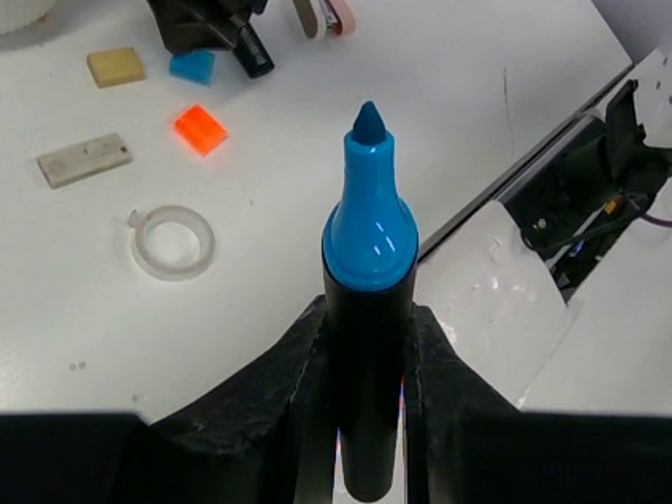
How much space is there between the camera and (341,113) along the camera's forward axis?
542 millimetres

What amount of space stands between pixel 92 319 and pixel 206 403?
1.170 feet

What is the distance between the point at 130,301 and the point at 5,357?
0.077 metres

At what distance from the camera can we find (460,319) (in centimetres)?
53.1

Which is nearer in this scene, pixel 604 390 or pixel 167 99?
pixel 167 99

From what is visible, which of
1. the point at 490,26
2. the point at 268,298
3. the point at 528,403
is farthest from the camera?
the point at 490,26

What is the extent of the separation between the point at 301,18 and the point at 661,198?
462 millimetres

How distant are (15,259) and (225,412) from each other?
1.225ft

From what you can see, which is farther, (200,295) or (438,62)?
(438,62)

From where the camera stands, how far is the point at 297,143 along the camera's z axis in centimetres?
51.4

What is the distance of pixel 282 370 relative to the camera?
9.9 cm

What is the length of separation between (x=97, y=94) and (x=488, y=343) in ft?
1.207

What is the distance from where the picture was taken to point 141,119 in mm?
464

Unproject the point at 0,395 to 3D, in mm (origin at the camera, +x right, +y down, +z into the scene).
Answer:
(-195, 84, 384)

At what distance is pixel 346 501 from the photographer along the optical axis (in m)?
0.454

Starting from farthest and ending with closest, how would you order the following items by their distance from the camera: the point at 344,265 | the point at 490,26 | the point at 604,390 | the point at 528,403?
the point at 490,26
the point at 604,390
the point at 528,403
the point at 344,265

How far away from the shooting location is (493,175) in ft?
1.965

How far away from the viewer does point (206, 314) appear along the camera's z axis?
1.465 ft

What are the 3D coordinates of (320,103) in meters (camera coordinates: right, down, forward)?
(-0.012, -0.127, 0.534)

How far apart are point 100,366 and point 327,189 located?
0.216 m

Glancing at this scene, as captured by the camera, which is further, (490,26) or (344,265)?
(490,26)

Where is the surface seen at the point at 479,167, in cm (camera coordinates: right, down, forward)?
(14.0, -8.2, 59.3)

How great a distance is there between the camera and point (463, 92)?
0.610 m
